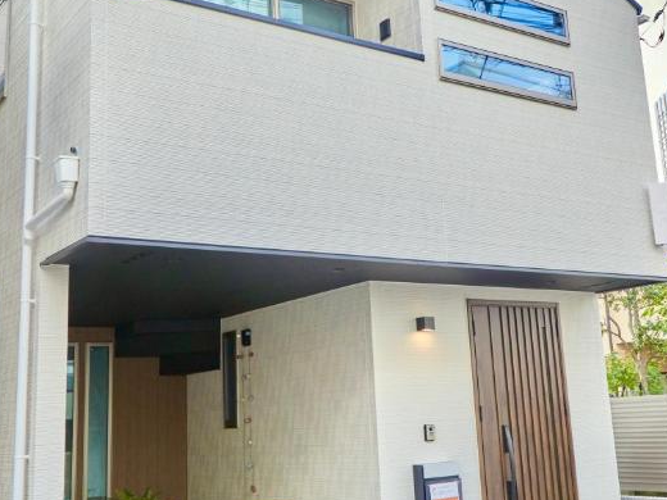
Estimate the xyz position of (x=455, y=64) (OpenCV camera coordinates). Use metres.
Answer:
(1.16, -1.75, 7.87)

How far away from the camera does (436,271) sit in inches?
298

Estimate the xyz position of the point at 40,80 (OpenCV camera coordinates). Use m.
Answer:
(-2.35, -1.37, 6.88)

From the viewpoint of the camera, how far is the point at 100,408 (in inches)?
403

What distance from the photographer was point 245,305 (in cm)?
896

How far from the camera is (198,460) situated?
1029 cm

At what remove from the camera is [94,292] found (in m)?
7.86

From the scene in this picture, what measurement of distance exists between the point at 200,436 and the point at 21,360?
405 centimetres

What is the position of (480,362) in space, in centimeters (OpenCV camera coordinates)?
(144, 109, 835)

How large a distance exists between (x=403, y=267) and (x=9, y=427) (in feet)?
11.0

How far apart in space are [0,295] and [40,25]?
2293 mm

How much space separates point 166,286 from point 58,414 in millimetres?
1619

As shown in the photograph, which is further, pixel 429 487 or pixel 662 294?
pixel 662 294

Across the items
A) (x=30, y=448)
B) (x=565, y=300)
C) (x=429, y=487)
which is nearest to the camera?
(x=30, y=448)

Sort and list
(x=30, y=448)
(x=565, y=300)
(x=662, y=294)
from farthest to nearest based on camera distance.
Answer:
1. (x=662, y=294)
2. (x=565, y=300)
3. (x=30, y=448)

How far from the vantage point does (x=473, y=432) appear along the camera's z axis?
26.6ft

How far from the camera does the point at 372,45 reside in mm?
7198

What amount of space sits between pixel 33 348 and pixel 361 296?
282 centimetres

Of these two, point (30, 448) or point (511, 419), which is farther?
point (511, 419)

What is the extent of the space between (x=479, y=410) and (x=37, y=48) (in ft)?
16.8

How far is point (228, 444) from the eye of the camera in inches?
381

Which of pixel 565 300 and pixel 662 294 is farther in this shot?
pixel 662 294

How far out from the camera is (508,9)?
8.54 meters
